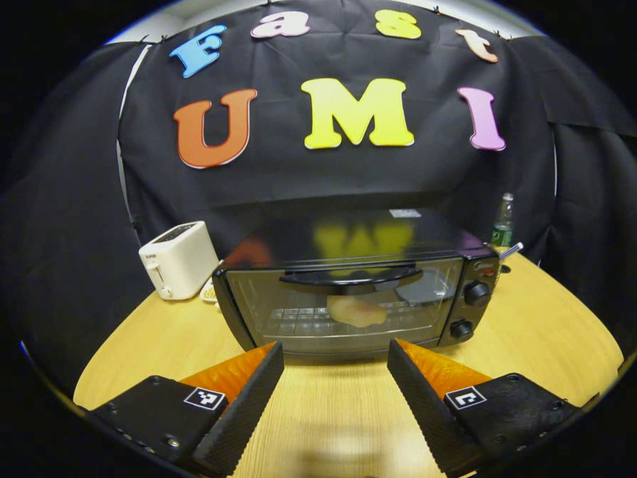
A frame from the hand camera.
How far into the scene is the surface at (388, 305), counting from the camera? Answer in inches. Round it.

9 in

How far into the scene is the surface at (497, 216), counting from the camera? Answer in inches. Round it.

18 in

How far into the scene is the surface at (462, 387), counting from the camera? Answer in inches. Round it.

3 in

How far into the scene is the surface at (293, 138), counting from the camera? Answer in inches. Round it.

25 in

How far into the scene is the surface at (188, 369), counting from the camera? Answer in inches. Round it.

10 in

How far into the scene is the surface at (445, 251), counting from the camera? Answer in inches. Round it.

8 in

